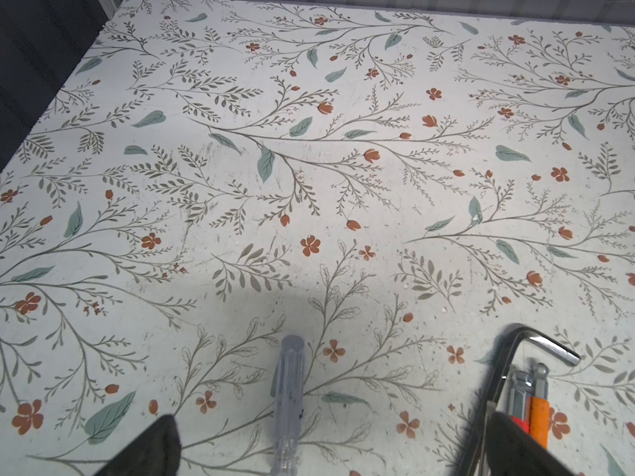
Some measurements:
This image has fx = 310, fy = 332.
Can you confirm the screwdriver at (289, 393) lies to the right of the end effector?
Nope.
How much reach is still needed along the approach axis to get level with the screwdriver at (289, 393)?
About 72 millimetres.
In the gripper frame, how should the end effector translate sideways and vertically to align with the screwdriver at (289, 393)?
Left: 24 millimetres / down: 67 millimetres.
